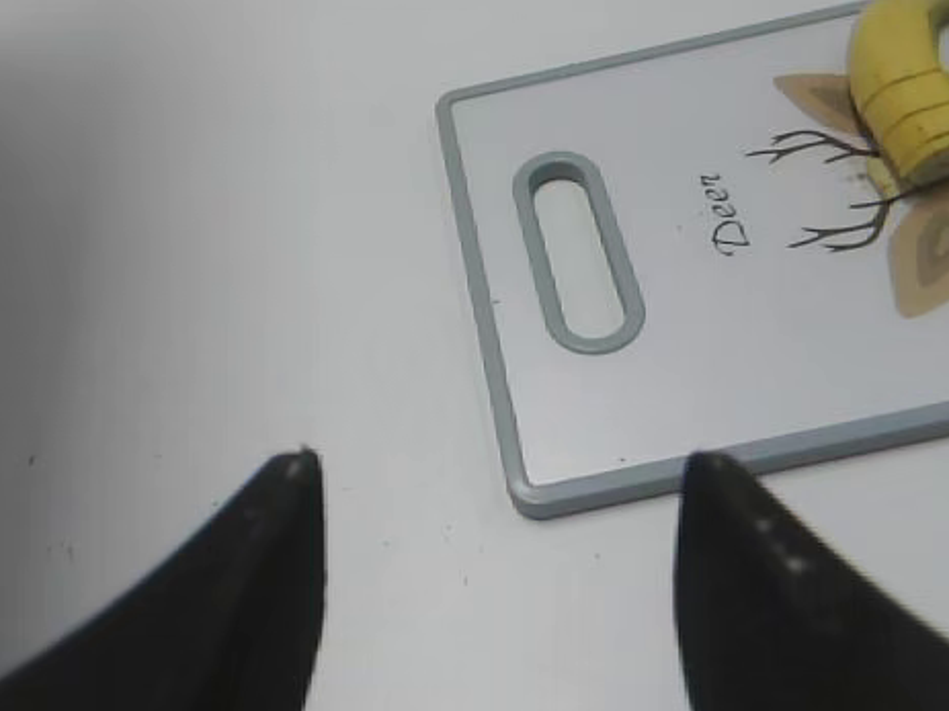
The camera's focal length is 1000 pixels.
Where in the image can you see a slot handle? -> (576, 253)
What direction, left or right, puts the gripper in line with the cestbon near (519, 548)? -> I can't tell, because I don't see any cestbon.
